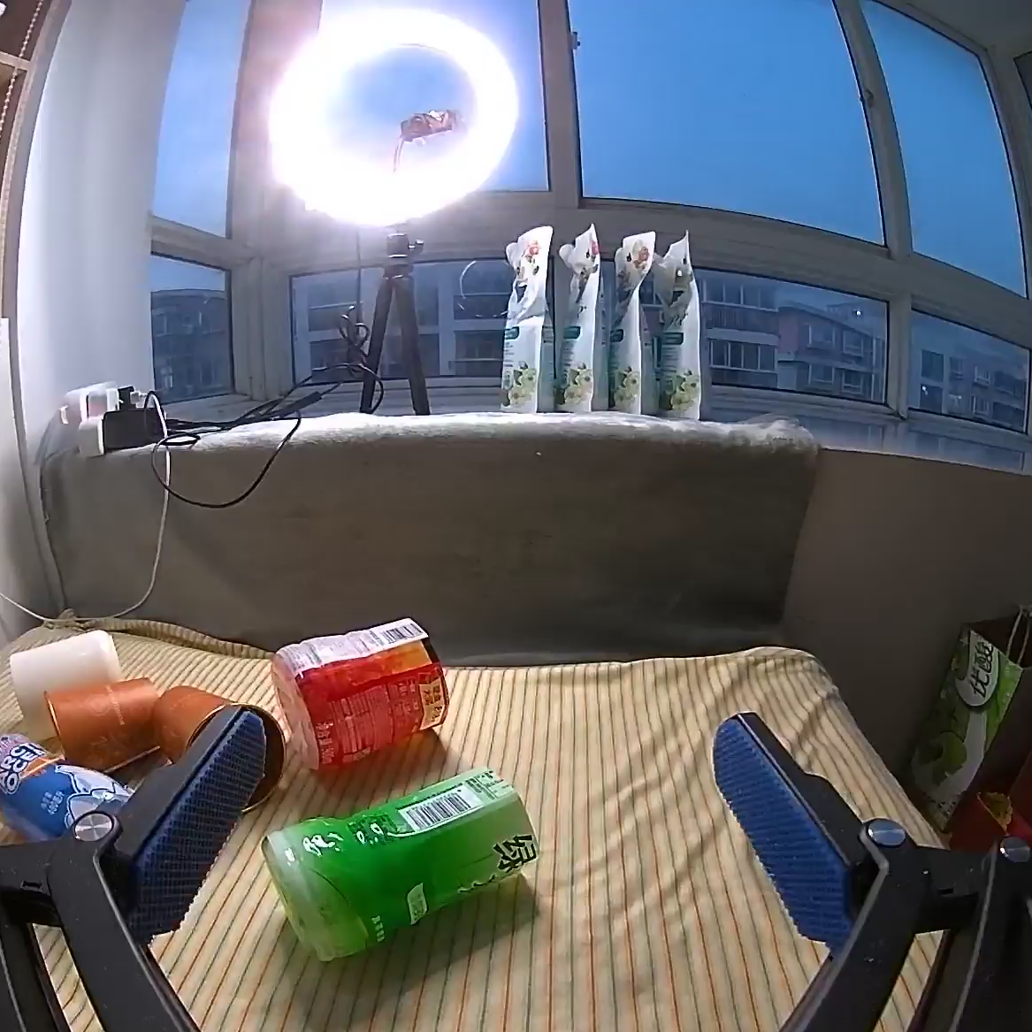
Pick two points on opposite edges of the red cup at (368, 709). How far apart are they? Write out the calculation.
Physical span: about 7.6 cm
Edges: (343, 634), (382, 750)
Apparent span = sqrt((382 - 343)^2 + (750 - 634)^2) = 122 px
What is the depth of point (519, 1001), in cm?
17.5
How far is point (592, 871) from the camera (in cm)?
24.6
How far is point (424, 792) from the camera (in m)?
0.238
